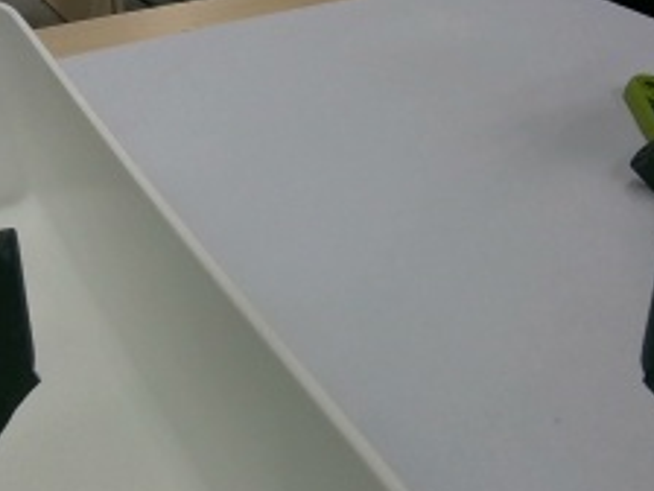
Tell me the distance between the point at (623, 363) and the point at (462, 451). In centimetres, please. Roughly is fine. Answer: 9 centimetres
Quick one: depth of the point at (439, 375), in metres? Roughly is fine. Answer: 0.25 metres
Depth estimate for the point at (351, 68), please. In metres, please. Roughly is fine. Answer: 0.44 metres
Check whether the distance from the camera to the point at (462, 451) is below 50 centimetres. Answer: Yes
